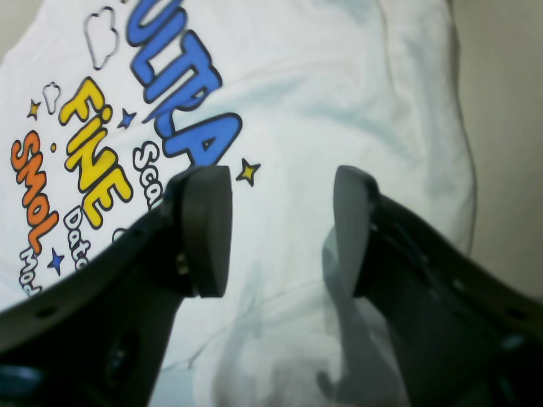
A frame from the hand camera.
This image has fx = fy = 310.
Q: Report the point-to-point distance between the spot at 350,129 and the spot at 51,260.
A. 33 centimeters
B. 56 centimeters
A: A
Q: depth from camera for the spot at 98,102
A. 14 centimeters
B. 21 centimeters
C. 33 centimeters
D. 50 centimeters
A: C
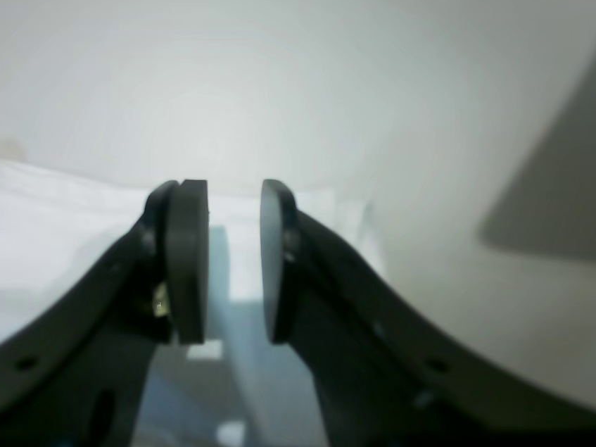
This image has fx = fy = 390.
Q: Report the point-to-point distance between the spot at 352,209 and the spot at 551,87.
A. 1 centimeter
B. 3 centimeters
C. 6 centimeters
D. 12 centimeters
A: D
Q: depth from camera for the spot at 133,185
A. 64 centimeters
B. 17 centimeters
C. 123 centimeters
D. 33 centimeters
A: B
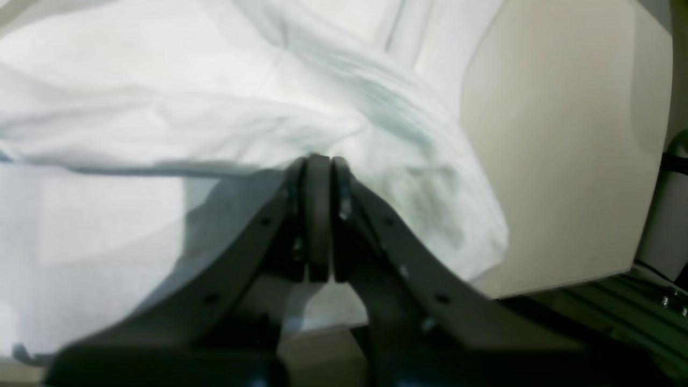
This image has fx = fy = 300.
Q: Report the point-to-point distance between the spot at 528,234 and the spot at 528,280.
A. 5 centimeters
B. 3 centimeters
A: B
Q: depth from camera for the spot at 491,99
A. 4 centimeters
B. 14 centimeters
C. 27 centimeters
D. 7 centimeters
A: B
